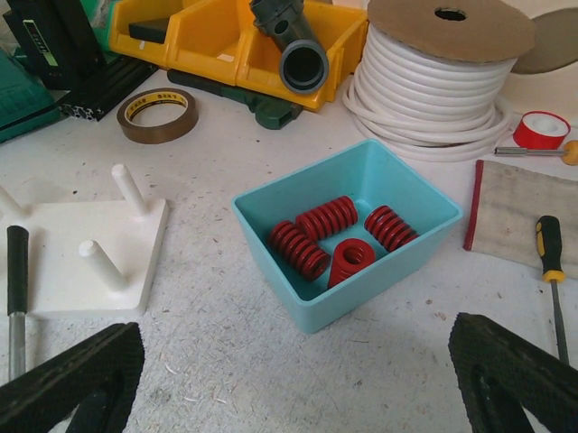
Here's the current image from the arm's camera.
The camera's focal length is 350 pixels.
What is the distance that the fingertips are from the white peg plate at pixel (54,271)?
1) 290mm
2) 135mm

1

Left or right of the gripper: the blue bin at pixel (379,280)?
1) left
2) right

2

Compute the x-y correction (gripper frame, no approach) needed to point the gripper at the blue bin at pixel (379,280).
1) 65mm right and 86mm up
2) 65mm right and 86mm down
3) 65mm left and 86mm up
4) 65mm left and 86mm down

2

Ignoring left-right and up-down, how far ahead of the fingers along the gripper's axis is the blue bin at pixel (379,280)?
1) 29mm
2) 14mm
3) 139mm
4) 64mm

3

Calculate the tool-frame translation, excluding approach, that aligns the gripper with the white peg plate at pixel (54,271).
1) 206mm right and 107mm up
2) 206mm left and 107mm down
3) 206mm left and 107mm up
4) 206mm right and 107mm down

2

